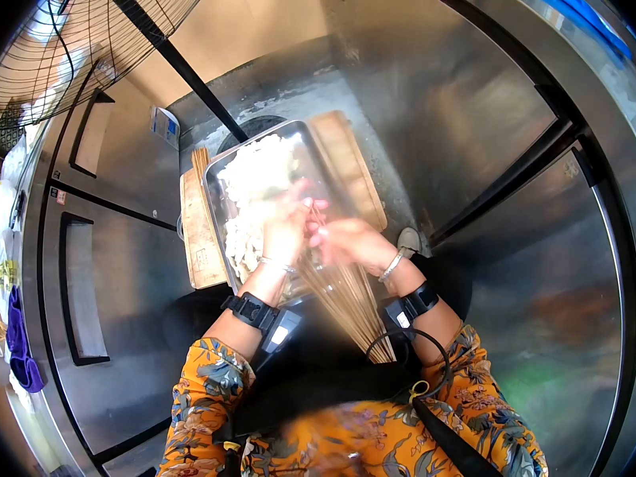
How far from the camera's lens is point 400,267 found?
0.32 m

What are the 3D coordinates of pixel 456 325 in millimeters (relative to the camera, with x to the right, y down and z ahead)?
(200, 126, 297)

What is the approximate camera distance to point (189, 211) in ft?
1.93

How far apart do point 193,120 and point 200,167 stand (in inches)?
25.36

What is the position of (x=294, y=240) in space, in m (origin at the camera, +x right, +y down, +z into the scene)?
(-0.031, 0.002, 0.323)

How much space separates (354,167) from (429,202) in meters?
0.22

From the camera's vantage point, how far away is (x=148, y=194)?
651 millimetres

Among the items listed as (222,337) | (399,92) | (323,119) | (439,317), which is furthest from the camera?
(323,119)

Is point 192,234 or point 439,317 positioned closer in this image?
point 439,317

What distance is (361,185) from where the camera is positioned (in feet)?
1.70

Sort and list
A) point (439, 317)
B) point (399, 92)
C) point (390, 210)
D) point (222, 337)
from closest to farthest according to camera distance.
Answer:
point (222, 337) < point (439, 317) < point (399, 92) < point (390, 210)

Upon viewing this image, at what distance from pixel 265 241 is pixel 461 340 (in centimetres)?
31.0

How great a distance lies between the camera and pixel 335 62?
0.95 m

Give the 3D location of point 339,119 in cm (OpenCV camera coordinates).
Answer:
(5.2, -29.5, 55.4)

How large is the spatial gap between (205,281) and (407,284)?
0.46 metres

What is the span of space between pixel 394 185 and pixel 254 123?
0.68 metres

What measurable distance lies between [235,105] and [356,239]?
41.45 inches

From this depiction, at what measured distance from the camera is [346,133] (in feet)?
1.78

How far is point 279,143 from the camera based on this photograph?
512mm

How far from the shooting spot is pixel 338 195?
1.691 ft

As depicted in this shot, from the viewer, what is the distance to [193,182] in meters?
0.60

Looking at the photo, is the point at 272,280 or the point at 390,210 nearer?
the point at 272,280
